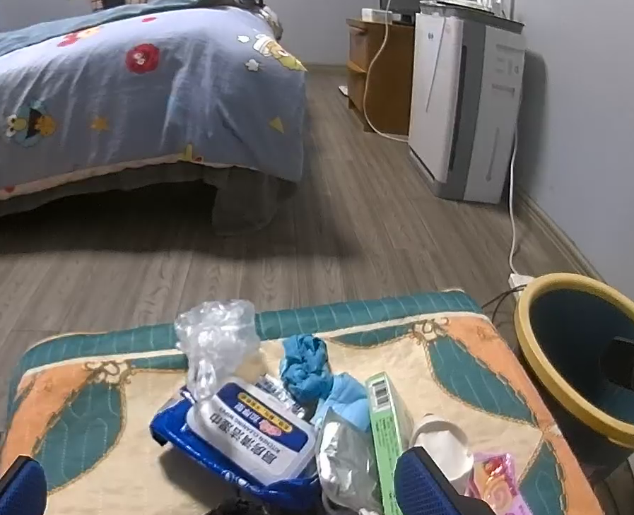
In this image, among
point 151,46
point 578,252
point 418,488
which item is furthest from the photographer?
point 578,252

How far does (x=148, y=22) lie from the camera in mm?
889

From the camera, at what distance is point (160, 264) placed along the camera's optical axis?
3.076ft

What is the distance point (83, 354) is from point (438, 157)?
47.18 inches

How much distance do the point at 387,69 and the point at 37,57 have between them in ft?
4.337

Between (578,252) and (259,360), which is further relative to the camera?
(578,252)

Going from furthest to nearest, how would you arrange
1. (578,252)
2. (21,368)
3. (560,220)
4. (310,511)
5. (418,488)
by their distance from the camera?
(560,220)
(578,252)
(21,368)
(310,511)
(418,488)

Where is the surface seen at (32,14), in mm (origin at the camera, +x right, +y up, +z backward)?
(-2141, 2182, -2644)

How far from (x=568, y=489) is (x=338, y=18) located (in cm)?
344.3

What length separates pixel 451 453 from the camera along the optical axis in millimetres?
265

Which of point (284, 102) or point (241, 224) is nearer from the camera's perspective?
point (284, 102)

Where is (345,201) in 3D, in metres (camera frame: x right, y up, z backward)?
(0.084, 0.162, -1.256)

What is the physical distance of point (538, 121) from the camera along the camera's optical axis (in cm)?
116.5

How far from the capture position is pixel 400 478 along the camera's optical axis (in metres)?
0.105

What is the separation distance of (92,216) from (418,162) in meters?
1.095

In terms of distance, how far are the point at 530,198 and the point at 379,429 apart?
119.1 cm

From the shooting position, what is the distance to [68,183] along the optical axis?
0.947m

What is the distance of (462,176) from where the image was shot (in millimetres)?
1300

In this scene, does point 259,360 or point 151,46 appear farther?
point 151,46

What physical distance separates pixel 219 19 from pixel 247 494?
979 mm

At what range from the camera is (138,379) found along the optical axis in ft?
1.198

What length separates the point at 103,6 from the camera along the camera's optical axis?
103.65 inches

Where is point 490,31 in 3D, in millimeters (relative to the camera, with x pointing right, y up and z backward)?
(519, 653, -1054)
